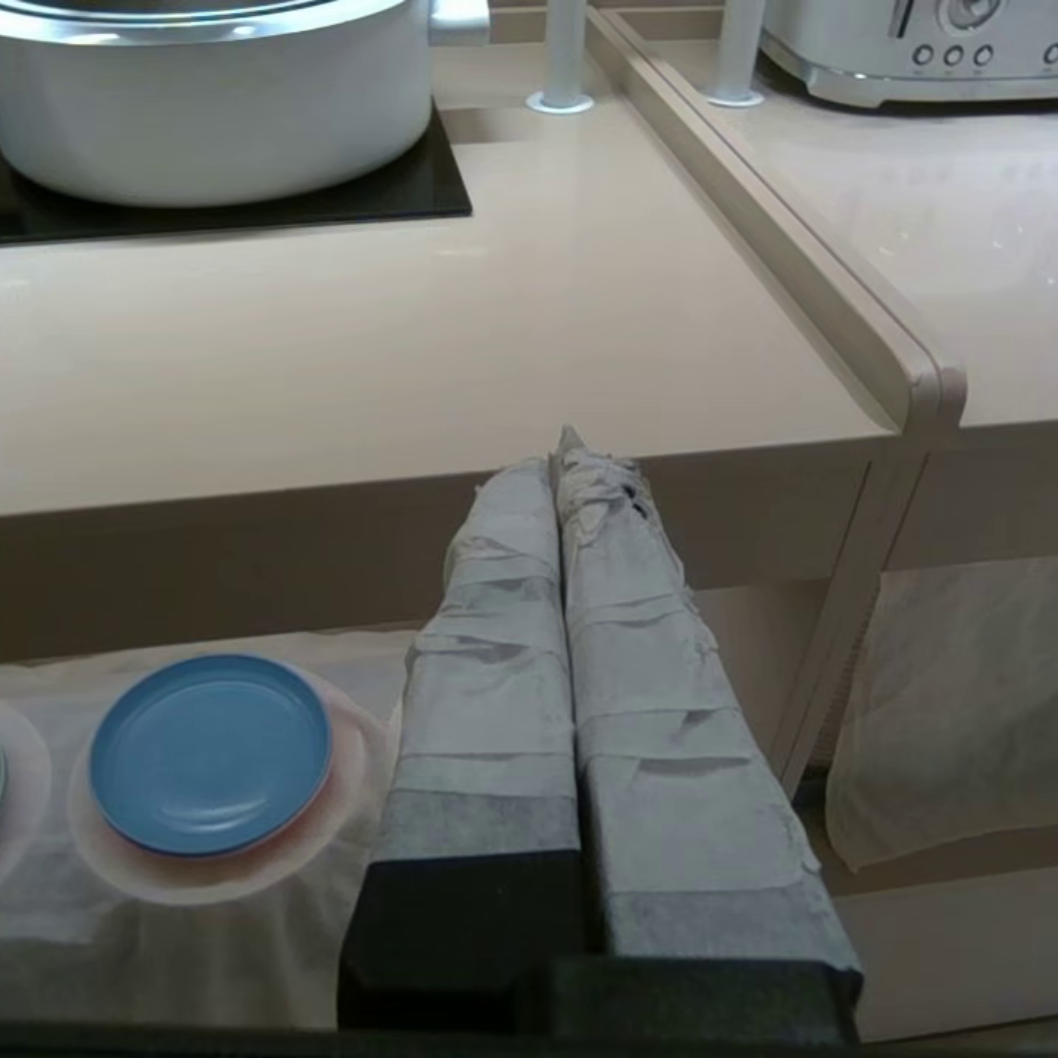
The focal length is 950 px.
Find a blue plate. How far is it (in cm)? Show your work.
Location: (209, 761)
Endpoints: (91, 756), (329, 756)
Size in pixels = 329 - 91 = 238 px
True size: about 19.1 cm
Depth = focal length * true size / size in pixels = 950 * 19.1 / 238 = 76.2 cm
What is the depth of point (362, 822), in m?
0.744
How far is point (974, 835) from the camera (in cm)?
80.6
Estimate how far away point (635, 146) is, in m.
0.704
